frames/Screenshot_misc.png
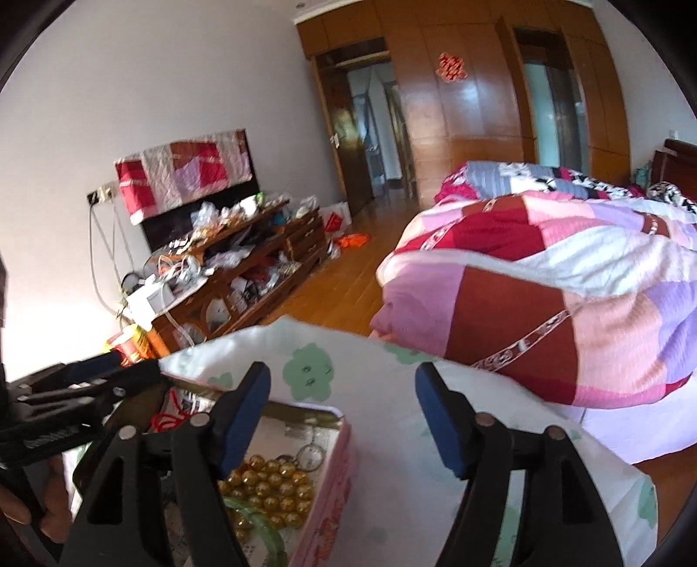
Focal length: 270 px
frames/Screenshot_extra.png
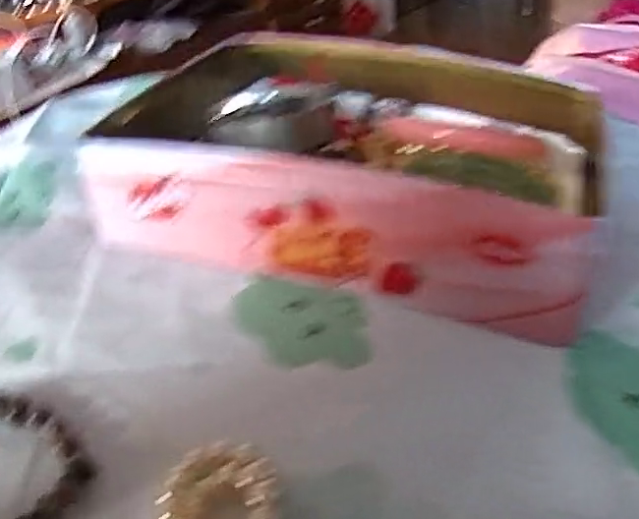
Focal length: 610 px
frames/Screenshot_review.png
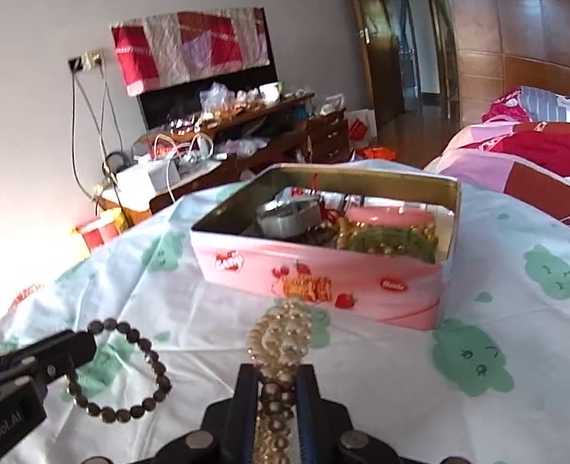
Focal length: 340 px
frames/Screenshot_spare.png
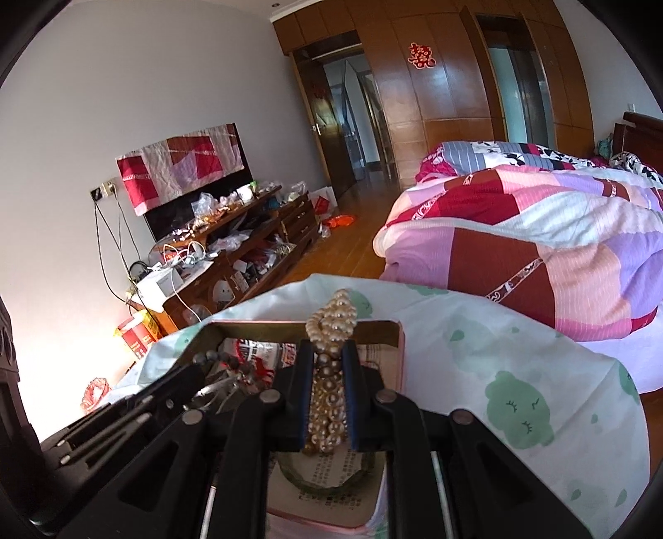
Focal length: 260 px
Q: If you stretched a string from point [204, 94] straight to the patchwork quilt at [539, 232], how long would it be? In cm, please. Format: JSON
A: {"answer_cm": 212.7}
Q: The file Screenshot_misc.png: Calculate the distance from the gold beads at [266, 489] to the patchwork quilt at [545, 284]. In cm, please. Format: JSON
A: {"answer_cm": 40.5}
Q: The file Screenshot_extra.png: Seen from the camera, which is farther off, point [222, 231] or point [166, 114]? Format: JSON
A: {"answer": "point [166, 114]"}
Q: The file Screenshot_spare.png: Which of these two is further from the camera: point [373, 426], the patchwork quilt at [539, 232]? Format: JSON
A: {"answer": "patchwork quilt at [539, 232]"}
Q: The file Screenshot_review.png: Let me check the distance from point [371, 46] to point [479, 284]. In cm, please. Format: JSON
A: {"answer_cm": 322.5}
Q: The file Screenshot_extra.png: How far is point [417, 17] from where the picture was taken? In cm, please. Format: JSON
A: {"answer_cm": 310.1}
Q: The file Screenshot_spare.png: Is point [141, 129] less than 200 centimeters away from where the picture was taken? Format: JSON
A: {"answer": true}
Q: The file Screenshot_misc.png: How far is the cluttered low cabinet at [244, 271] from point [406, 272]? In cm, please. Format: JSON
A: {"answer_cm": 108.5}
